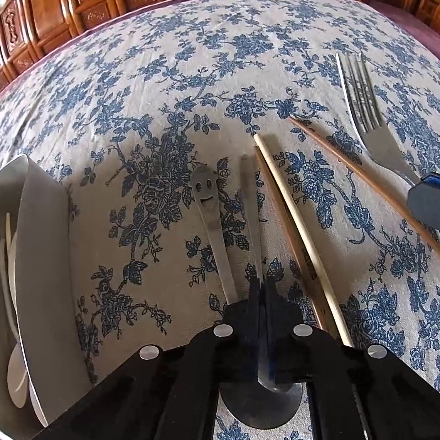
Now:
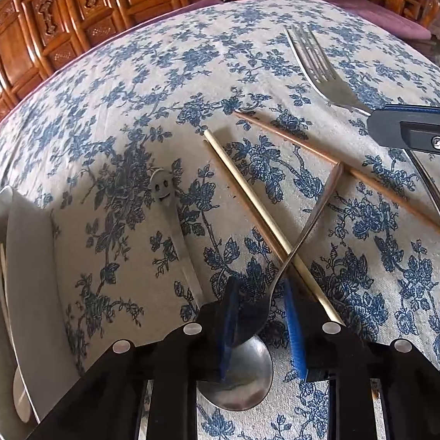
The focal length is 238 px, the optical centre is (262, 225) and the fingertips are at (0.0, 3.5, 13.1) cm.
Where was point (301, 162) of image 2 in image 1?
[353, 189]
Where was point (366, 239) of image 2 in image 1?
[400, 278]
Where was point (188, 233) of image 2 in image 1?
[231, 245]
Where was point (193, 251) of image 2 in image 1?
[235, 265]
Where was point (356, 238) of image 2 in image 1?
[392, 276]
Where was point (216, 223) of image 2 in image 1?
[262, 239]
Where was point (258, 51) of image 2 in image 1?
[315, 53]
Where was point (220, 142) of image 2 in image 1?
[269, 150]
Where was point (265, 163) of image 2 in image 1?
[318, 183]
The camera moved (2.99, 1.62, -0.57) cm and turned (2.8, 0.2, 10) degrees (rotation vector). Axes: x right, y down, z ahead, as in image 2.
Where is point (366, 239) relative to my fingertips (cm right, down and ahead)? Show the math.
Match in image 1: (400, 278)
Lens distortion: too large to triangulate
Depth ~ 13.8 cm
Right of the camera ~ 6.5 cm
Down from the camera ~ 0.9 cm
From the fingertips = (right, down, depth) - fingertips = (6.5, 0.9, 13.8) - (0.0, 3.5, 13.1) = (6.5, -2.6, 0.7) cm
Between the fingers? no
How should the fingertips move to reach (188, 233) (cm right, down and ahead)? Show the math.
Match in image 1: (231, 245)
Lens distortion: small
With the camera's turn undone = (231, 245) rotated by (-2.8, -0.2, -10) degrees = (235, 262)
Disparity in x = 235 - 188 = 47 px
Pixels from centre = 235 - 262 = -27 px
Depth = (focal length * move right - pixels from centre * move ahead) / disparity = (238 * 2.99 - (-27) * (-0.57)) / 47 = (711.62 - 15.39) / 47 = 696.23 / 47 = 14.8 cm
Right of the camera = (x - centre x) * depth / focal length = (188 - 262) * 14.8 / 238 = -4.6 cm
Down from the camera = (y - centre y) * depth / focal length = (233 - 225) * 14.8 / 238 = 0.5 cm
From the fingertips = (right, down, depth) - fingertips = (-4.6, 0.5, 14.8) - (0.0, 3.5, 13.1) = (-4.6, -3.0, 1.7) cm
Between the fingers? no
